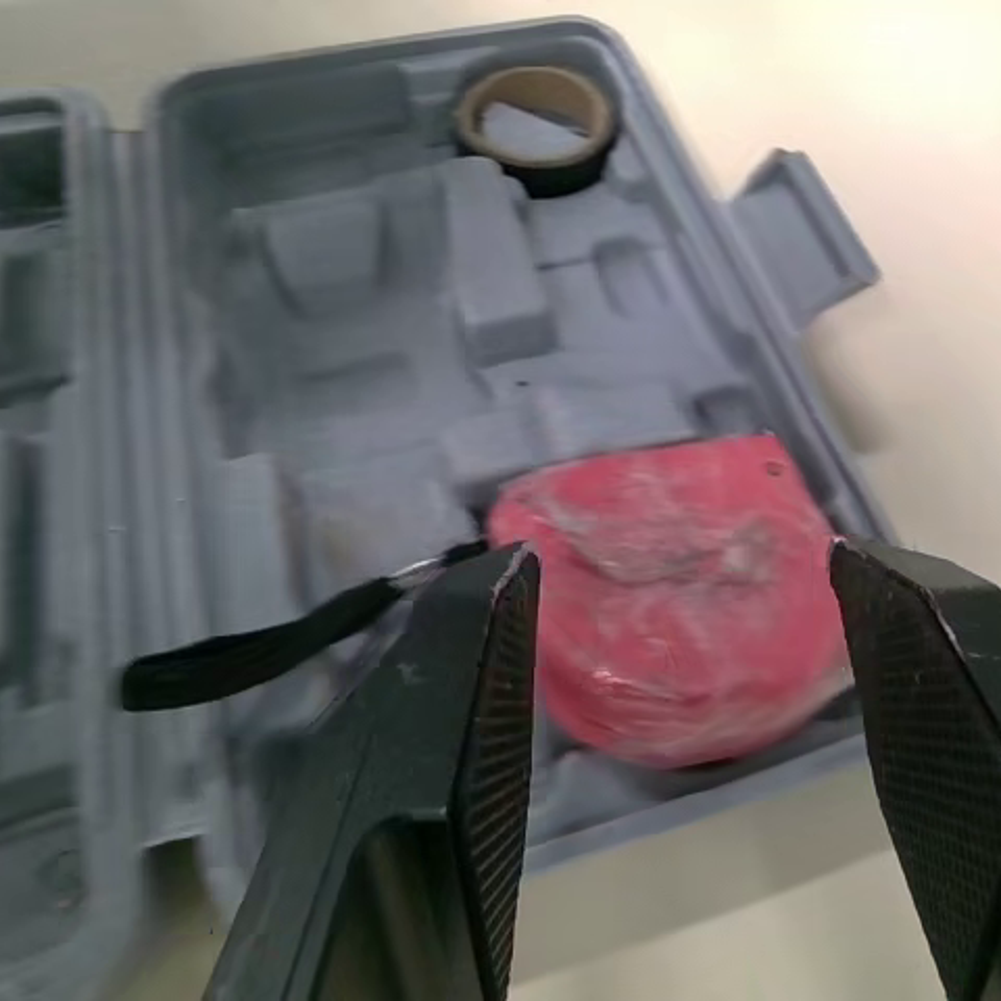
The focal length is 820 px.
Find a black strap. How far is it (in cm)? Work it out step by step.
Position in the image: (211, 668)
Edge pixels: (121, 698), (388, 607)
Size in pixels = √((388 − 121)² + (698 − 607)²) = 282 px
Real size ≈ 4.2 cm
Depth = focal length × real size ÷ size in pixels = 820 × 4.2 ÷ 282 = 12.2 cm
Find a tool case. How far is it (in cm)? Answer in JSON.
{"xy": [267, 332], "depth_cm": 17.8}
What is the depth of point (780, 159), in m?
0.175
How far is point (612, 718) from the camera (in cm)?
12.4
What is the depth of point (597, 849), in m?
0.120
